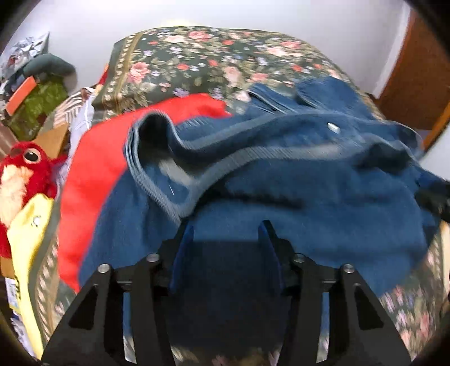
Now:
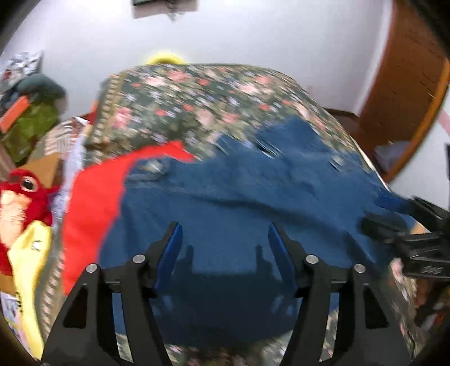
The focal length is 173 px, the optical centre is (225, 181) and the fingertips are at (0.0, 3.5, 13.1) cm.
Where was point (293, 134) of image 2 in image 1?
[335, 90]
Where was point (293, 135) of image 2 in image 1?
[334, 91]
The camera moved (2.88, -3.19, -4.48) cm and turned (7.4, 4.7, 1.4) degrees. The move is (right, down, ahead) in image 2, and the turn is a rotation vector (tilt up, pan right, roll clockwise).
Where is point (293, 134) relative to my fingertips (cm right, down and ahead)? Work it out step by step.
Same point in image 1: (335, 90)
Lens distortion: too large to triangulate
Estimated depth ≈ 26.4 cm
Right of the camera ≈ 11.4 cm
Down from the camera ≈ -7.9 cm
From the fingertips = (right, down, depth) - fingertips = (11.4, -7.9, 26.4) - (0.0, 3.5, 13.1) = (11.4, -11.4, 13.3) cm
Is that point where the fingertips would close? no
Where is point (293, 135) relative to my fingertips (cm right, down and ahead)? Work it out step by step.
Same point in image 1: (334, 91)
Lens distortion: too large to triangulate
Estimated depth ≈ 26.3 cm
Right of the camera ≈ 11.2 cm
Down from the camera ≈ -7.6 cm
From the fingertips = (right, down, depth) - fingertips = (11.2, -7.6, 26.3) - (0.0, 3.5, 13.1) = (11.2, -11.1, 13.2) cm
Is that point where the fingertips would close? no
